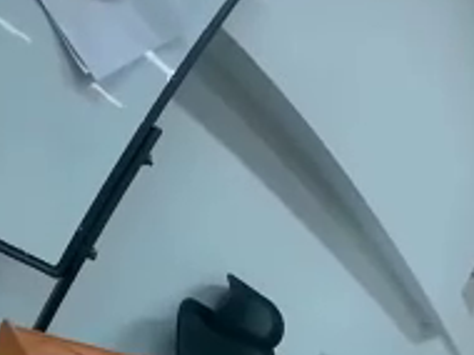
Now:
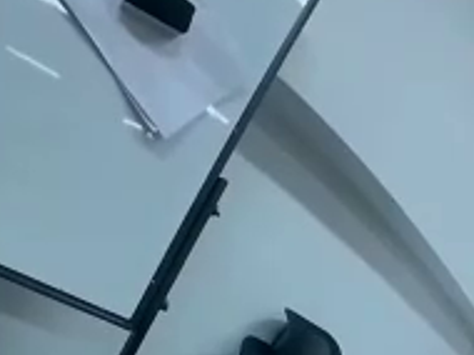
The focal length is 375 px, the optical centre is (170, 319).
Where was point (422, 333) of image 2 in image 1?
[370, 311]
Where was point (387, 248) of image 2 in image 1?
[337, 222]
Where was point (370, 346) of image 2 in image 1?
[314, 318]
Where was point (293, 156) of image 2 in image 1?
[237, 114]
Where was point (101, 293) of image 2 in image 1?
[29, 241]
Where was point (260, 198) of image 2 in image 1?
[200, 154]
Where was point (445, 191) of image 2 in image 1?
[397, 168]
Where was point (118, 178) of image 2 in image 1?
[47, 120]
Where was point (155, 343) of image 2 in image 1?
[85, 295]
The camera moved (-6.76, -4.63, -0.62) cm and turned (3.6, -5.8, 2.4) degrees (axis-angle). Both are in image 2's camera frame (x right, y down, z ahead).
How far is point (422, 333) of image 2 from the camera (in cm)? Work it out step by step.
Same point in image 1: (370, 311)
Lens distortion: too large to triangulate
Estimated depth ≈ 153.4 cm
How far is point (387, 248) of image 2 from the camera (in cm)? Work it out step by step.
Same point in image 1: (337, 222)
Lens distortion: too large to triangulate
Estimated depth ≈ 127.1 cm
